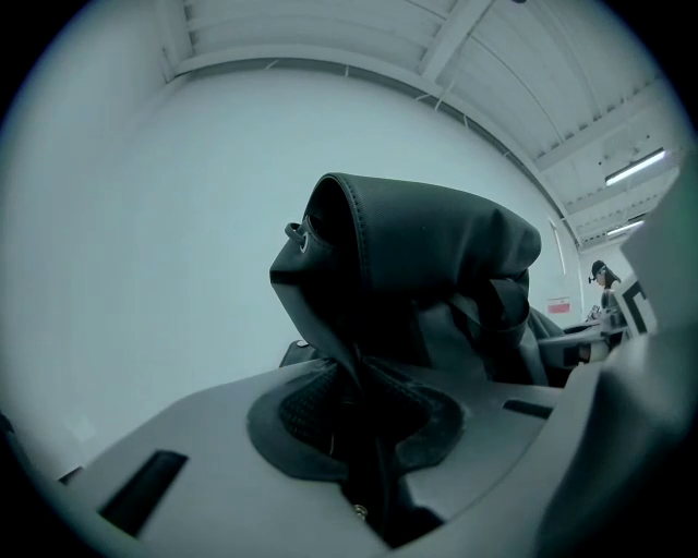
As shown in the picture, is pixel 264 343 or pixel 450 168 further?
pixel 450 168

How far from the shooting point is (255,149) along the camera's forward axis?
1.591 ft

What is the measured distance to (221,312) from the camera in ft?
1.247

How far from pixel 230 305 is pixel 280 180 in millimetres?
427

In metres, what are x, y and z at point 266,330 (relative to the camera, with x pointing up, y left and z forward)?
(-0.142, 0.217, 0.401)

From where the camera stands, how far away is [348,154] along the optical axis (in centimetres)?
57.0

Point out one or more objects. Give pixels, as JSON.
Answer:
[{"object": "backpack", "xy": [420, 273]}]

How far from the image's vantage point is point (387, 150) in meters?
0.625

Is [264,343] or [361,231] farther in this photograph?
[264,343]

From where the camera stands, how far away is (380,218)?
109 millimetres

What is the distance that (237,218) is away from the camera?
17.02 inches

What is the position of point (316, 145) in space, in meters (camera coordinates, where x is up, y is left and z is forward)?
(0.527, 0.125, 0.546)

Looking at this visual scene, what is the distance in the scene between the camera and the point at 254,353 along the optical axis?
38.1 centimetres

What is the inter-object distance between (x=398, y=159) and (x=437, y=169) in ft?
0.774

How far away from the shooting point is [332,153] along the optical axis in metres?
0.554

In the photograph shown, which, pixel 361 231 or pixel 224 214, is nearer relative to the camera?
pixel 361 231

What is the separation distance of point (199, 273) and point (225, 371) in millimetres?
287

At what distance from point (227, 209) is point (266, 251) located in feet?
0.665
